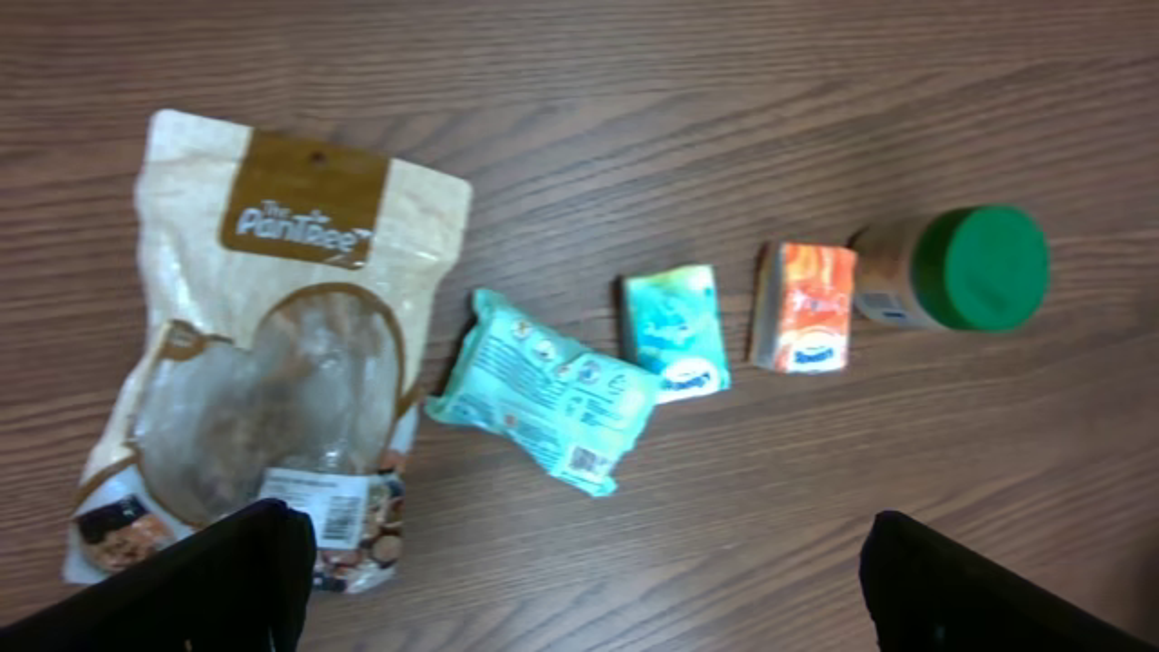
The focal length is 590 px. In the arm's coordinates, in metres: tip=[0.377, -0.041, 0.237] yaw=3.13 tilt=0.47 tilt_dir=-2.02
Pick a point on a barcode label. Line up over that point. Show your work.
Barcode label: at (323, 495)
Spot straight below the gripper: (493, 380)
Offset right in the picture: about -0.082 m
Offset up in the picture: about -0.057 m
Picture right, in the arm's axes = (cos(yaw), sin(yaw)) = (cos(3.13), sin(3.13)) = (-1.000, 0.012)
Picture up, in the arm's axes = (-sin(yaw), cos(yaw)) = (-0.012, -1.000)
Move = offset right * picture right + offset up * picture up = -0.082 * (-1.000, 0.012) + (-0.057) * (-0.012, -1.000) = (0.083, 0.056) m
Goal = tip + move = (0.377, -0.041) + (0.083, 0.056) = (0.460, 0.015) m
Distance to move = sqrt(0.083^2 + 0.056^2) = 0.100 m
Lined up to begin with (within 0.02 m)? 0.100 >= 0.02, so no
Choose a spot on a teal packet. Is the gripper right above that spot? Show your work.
Teal packet: at (540, 390)
Spot straight below the gripper: (493, 380)
Offset right in the picture: about 0.027 m
Offset up in the picture: about -0.008 m
Picture right, in the arm's axes = (cos(yaw), sin(yaw)) = (cos(3.13), sin(3.13)) = (-1.000, 0.012)
Picture up, in the arm's axes = (-sin(yaw), cos(yaw)) = (-0.012, -1.000)
Move = offset right * picture right + offset up * picture up = 0.027 * (-1.000, 0.012) + (-0.008) * (-0.012, -1.000) = (-0.027, 0.008) m
Goal = tip + move = (0.377, -0.041) + (-0.027, 0.008) = (0.350, -0.033) m
Distance to move = sqrt((-0.027)^2 + 0.008^2) = 0.028 m
Lined up (within 0.02 m)? 0.028 >= 0.02, so no
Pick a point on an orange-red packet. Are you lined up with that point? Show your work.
Orange-red packet: at (799, 345)
Spot straight below the gripper: (493, 380)
Offset right in the picture: about 0.177 m
Offset up in the picture: about 0.017 m
Picture right, in the arm's axes = (cos(yaw), sin(yaw)) = (cos(3.13), sin(3.13)) = (-1.000, 0.012)
Picture up, in the arm's axes = (-sin(yaw), cos(yaw)) = (-0.012, -1.000)
Move = offset right * picture right + offset up * picture up = 0.177 * (-1.000, 0.012) + 0.017 * (-0.012, -1.000) = (-0.177, -0.015) m
Goal = tip + move = (0.377, -0.041) + (-0.177, -0.015) = (0.200, -0.056) m
Distance to move = sqrt((-0.177)^2 + (-0.015)^2) = 0.178 m
Lined up (within 0.02 m)? 0.178 >= 0.02, so no
